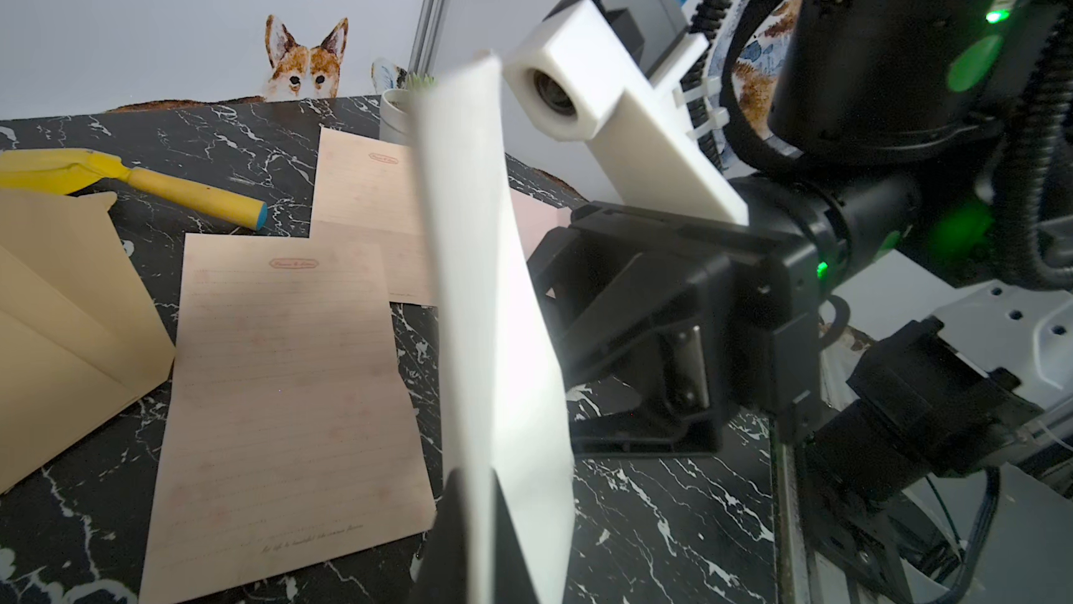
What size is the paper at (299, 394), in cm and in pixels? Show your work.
Actual size ~ 20.1 cm
Edge pixels: (285, 571), (313, 240)
Size in pixels = sqrt((313 - 285)**2 + (571 - 240)**2) = 332 px
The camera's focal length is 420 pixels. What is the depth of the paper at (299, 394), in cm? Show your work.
Depth = focal length * actual size / size in pixels = 420 * 20.1 / 332 = 25.4 cm
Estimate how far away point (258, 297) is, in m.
0.292
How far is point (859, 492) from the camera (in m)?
0.357
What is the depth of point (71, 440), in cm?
21.1
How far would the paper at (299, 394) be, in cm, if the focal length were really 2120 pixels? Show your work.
Depth = focal length * actual size / size in pixels = 2120 * 20.1 / 332 = 128.3 cm
